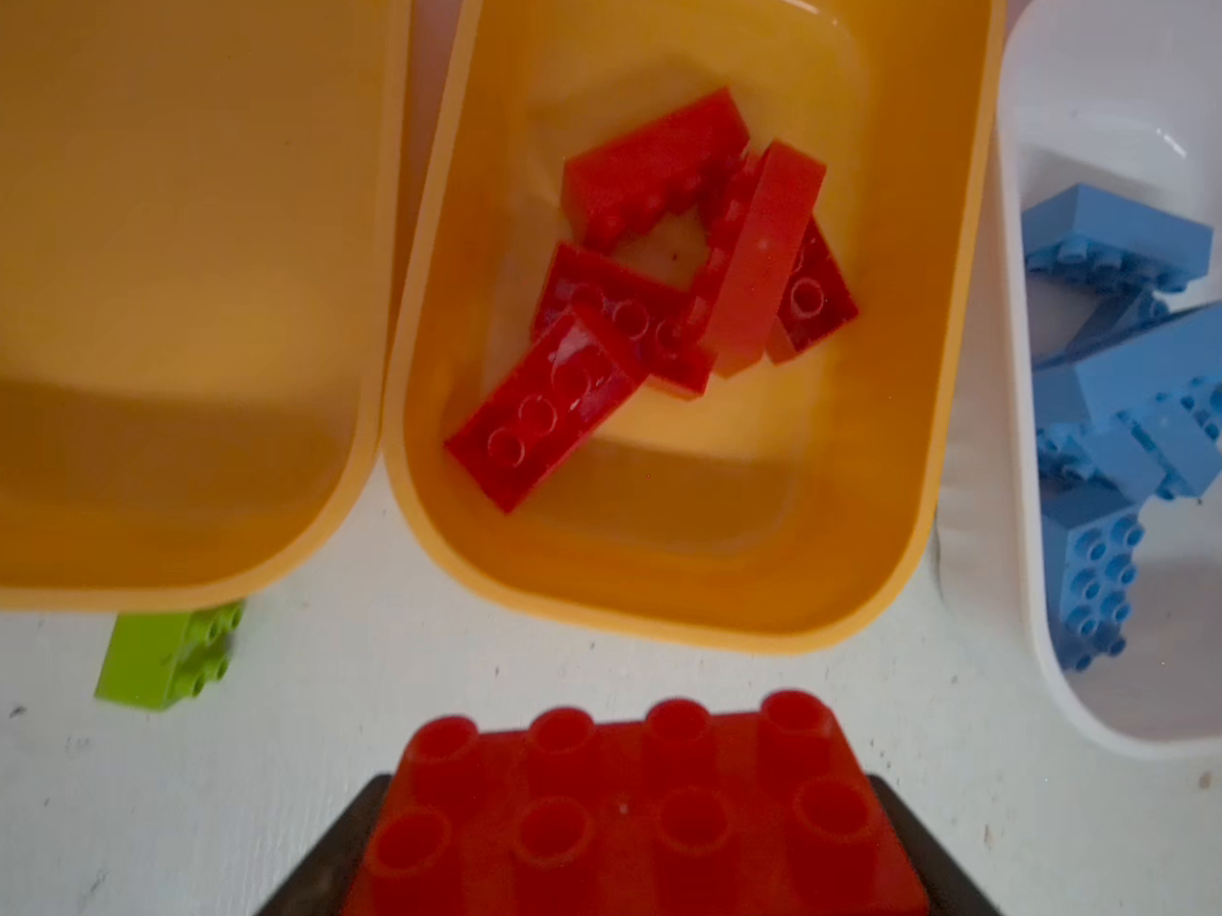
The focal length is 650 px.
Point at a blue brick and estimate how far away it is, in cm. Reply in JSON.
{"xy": [1103, 241], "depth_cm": 24.7}
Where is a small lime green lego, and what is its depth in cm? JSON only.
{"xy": [166, 650], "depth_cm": 19.1}
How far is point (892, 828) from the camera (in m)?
0.076
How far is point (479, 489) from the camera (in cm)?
21.7
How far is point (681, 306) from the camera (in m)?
0.225
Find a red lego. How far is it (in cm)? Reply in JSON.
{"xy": [660, 875], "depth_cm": 6.9}
